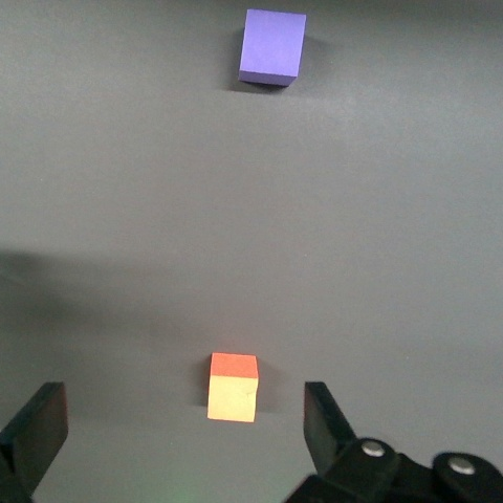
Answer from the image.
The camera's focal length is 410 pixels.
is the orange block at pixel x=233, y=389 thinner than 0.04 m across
no
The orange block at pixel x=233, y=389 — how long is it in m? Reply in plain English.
In real life, the orange block at pixel x=233, y=389 is about 0.084 m long.
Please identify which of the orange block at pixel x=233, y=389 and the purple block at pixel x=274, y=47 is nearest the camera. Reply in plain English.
Weighing the orange block at pixel x=233, y=389 against the purple block at pixel x=274, y=47 for camera distance, the nearer is the purple block.
